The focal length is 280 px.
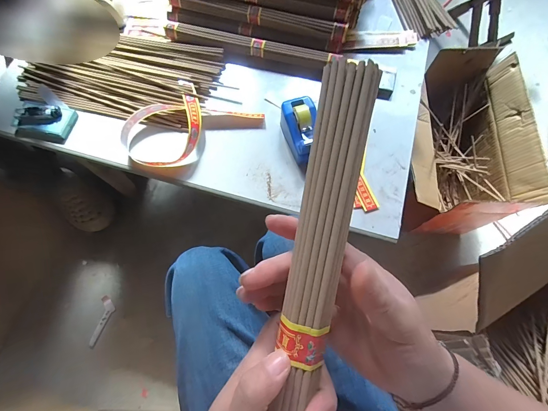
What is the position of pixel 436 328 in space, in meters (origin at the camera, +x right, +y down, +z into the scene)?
(0.279, 0.212, 0.480)

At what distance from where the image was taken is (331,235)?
174mm

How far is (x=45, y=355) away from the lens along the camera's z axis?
76.7cm

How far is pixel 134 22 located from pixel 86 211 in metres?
0.552

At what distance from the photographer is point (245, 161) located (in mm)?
480

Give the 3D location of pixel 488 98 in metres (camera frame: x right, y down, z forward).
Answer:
(0.574, -0.287, 0.748)

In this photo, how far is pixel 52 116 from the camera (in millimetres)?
494

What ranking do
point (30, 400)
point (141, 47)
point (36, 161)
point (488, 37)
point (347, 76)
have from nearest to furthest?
point (347, 76), point (141, 47), point (30, 400), point (36, 161), point (488, 37)

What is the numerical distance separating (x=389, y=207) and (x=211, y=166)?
0.300 metres

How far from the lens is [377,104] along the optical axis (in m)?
0.504

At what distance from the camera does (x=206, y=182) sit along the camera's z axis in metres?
0.467

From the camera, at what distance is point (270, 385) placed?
0.158m

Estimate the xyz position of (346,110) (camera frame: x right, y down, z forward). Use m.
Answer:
(0.046, -0.060, 0.177)

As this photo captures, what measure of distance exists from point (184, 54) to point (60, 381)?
2.828ft

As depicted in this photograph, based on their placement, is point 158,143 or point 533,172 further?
point 533,172

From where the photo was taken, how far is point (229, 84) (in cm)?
54.5

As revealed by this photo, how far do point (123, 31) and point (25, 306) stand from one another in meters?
0.796

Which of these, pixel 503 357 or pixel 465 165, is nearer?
pixel 503 357

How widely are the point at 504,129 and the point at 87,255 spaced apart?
3.931ft

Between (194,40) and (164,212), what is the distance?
498mm

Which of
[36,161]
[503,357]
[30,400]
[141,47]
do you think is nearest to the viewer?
[503,357]

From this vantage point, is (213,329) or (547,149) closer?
(213,329)

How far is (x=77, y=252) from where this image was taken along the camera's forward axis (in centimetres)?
85.2
